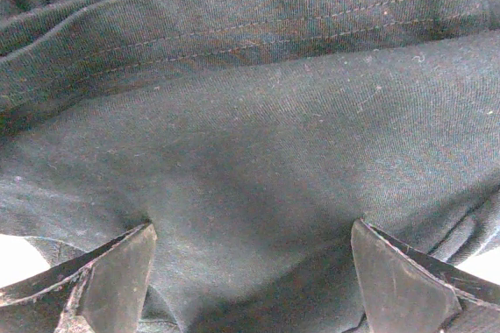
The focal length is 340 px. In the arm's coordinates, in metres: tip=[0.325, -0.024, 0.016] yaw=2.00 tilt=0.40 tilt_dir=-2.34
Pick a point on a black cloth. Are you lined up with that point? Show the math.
Black cloth: pixel (247, 114)
Going straight down, the gripper lands at: (251, 230)
Error right in the picture ≈ 0.001 m
Error up in the picture ≈ 0.056 m
Picture right, in the arm's axes = (cos(yaw), sin(yaw)) = (cos(2.00), sin(2.00)) = (-0.416, 0.909)
Picture up, in the arm's axes = (-sin(yaw), cos(yaw)) = (-0.909, -0.416)
Move = error right × picture right + error up × picture up = 0.001 × (-0.416, 0.909) + 0.056 × (-0.909, -0.416) = (-0.051, -0.022) m
Goal = tip + move = (0.325, -0.024) + (-0.051, -0.022) = (0.274, -0.046) m
Distance to move = √((-0.051)² + (-0.022)²) = 0.056 m
Lined up (within 0.02 m)? 0.056 ≥ 0.02, so no
